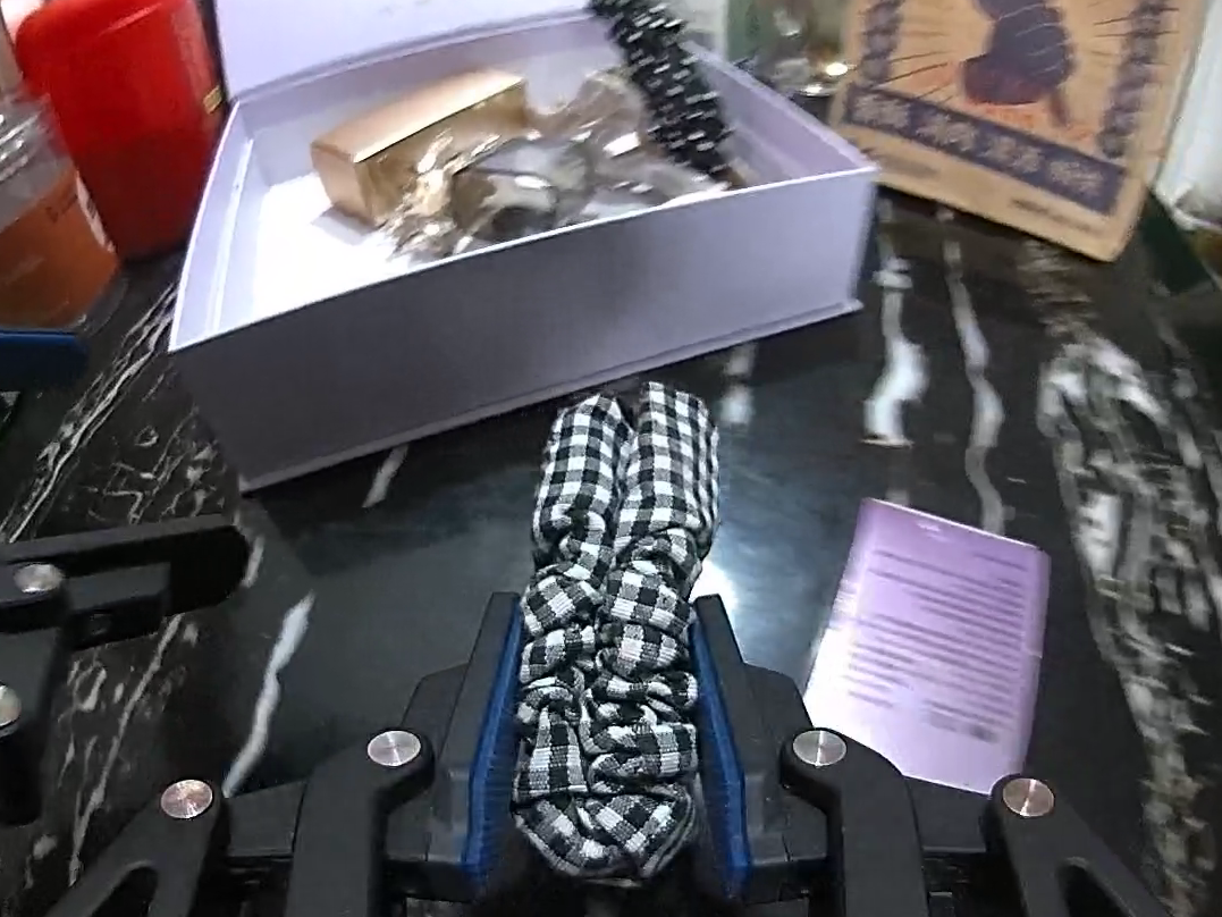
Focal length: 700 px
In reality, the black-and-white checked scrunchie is three centimetres wide.
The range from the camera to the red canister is twenty-three centimetres.
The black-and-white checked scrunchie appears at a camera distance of twelve centimetres.
